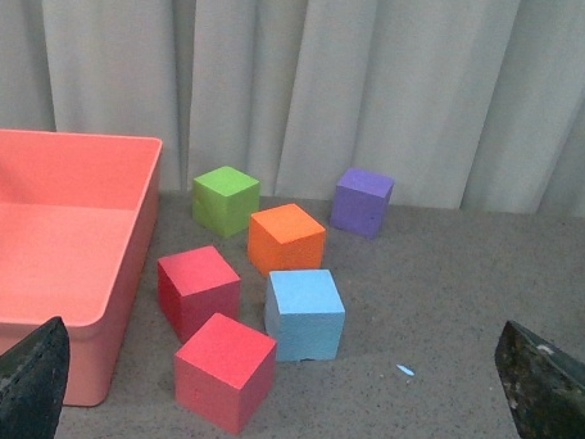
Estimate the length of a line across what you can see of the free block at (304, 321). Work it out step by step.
True span ≈ 8.3 cm
Edges: (302, 269), (306, 359)
Span in pixels = √((306 - 302)² + (359 - 269)²) = 90 px
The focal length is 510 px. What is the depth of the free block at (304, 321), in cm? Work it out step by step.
Distance from the camera = focal length · true span / span in pixels = 510 · 8.3 / 90 = 47.0 cm
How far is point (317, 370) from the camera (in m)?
0.467
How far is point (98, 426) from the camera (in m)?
0.404
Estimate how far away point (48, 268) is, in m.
0.568
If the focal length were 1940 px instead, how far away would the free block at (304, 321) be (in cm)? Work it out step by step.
Distance from the camera = focal length · true span / span in pixels = 1940 · 8.3 / 90 = 178.9 cm
